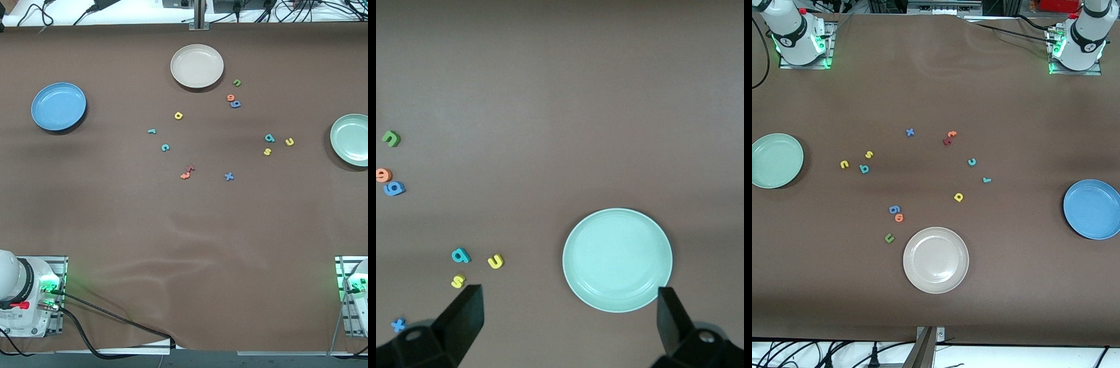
[request] The gripper tips — how far from the green plate seen at (618, 259), in centimetres?
[reply] 40.5
